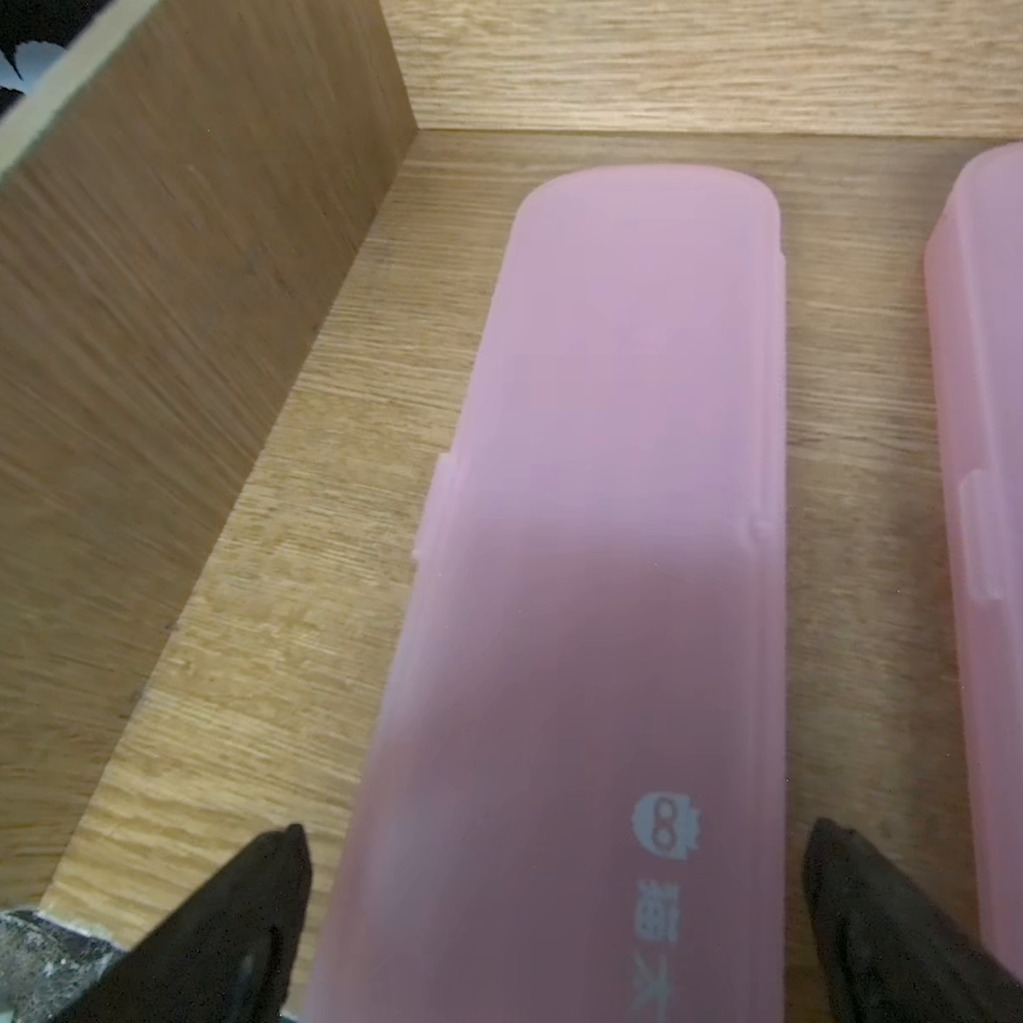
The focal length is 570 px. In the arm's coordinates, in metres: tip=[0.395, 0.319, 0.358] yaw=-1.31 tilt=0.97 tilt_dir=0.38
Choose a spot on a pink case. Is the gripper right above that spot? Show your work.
Pink case: pixel (583, 615)
Where the gripper would land: (553, 847)
Error right in the picture: about 0.006 m
Error up in the picture: about 0.036 m
Picture right, in the arm's axes = (cos(yaw), sin(yaw)) = (cos(-1.31), sin(-1.31)) = (0.258, -0.966)
Picture up, in the arm's axes = (-sin(yaw), cos(yaw)) = (0.966, 0.258)
Move = error right * picture right + error up * picture up = 0.006 * (0.258, -0.966) + 0.036 * (0.966, 0.258) = (0.036, 0.003) m
New position = tip + move = (0.395, 0.319) + (0.036, 0.003) = (0.431, 0.322) m
Distance to move = sqrt(0.036^2 + 0.003^2) = 0.036 m
Lined up (within 0.02 m)? 0.036 >= 0.02, so no
